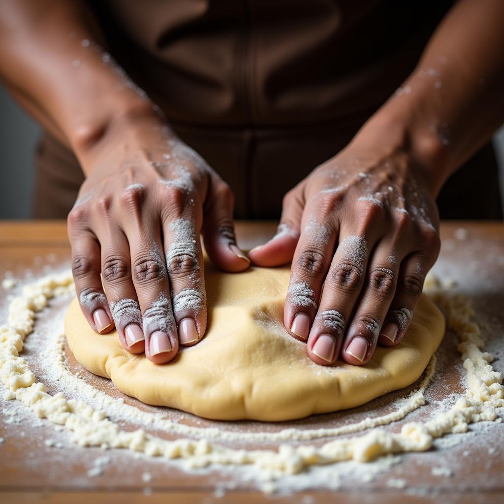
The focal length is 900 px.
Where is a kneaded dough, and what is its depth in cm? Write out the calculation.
Pixel: (255, 357)
Edges: (74, 354), (427, 360)
Size in the image = sqrt((427 - 74)^2 + (360 - 354)^2) = 353 px
Actual size: about 25.5 cm
Depth = focal length * actual size / size in the image = 900 * 25.5 / 353 = 65.0 cm
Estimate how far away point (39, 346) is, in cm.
73.8
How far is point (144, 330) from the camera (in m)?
0.661
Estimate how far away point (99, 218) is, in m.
0.709
